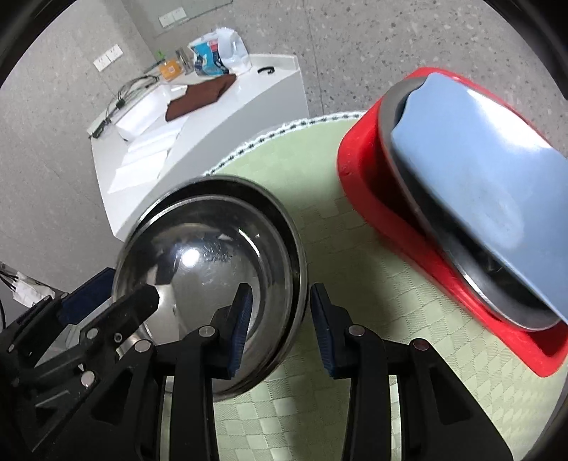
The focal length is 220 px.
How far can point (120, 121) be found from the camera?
0.716 meters

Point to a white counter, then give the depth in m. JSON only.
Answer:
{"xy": [249, 106], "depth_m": 0.436}

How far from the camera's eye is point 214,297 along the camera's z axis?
14.7 centimetres

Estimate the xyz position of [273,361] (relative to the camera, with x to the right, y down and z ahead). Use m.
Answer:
(-0.003, 0.066, 0.101)

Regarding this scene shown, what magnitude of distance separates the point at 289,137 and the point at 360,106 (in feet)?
1.158

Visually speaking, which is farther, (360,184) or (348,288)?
(348,288)

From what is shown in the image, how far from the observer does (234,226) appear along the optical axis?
0.152 meters

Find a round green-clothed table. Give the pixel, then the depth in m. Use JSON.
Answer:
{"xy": [320, 213], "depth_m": 0.183}

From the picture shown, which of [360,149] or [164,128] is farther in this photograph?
[164,128]

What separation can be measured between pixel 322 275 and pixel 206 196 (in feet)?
0.343

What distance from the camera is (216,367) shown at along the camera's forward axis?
0.064m

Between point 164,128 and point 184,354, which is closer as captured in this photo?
point 184,354

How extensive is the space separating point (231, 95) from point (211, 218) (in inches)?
17.99

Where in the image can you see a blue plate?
(479, 160)

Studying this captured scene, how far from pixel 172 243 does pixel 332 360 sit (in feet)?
0.473

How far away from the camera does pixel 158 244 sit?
15.7 cm

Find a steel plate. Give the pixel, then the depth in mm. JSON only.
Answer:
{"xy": [426, 213], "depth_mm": 72}

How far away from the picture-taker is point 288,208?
19.1 cm

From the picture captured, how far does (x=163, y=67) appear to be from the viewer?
674 millimetres

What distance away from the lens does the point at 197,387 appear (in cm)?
5.0

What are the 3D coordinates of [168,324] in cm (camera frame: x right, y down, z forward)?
(-8.5, 6.8, 14.1)

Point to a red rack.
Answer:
(383, 199)
